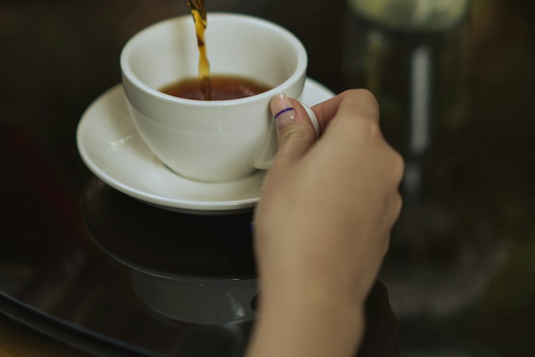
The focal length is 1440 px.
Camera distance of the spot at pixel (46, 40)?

Seen from the camera, the spot at pixel (46, 40) lies at a depth of 90.7 cm.

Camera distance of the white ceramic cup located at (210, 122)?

Seen from the camera, the white ceramic cup located at (210, 122) lies at a depth of 71.2 cm.

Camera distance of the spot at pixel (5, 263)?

Seen from the camera, the spot at pixel (5, 263) lies at a depth of 70.6 cm.

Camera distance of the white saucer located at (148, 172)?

Seen from the camera, the white saucer located at (148, 172) lies at a depth of 75.8 cm.

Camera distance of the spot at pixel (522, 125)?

Seen from the camera, the spot at pixel (522, 125) lies at a depth of 80.7 cm.

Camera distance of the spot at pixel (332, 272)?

Seen from the camera, the spot at pixel (332, 272) lies at a depth of 62.2 cm.

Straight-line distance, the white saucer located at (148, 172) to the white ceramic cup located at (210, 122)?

The direct distance between the white saucer located at (148, 172) and the white ceramic cup located at (210, 122) works out to 6.4 cm.

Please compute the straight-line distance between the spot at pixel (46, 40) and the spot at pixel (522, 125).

The Euclidean distance from the spot at pixel (46, 40) to the spot at pixel (522, 125) measures 30.1 cm.

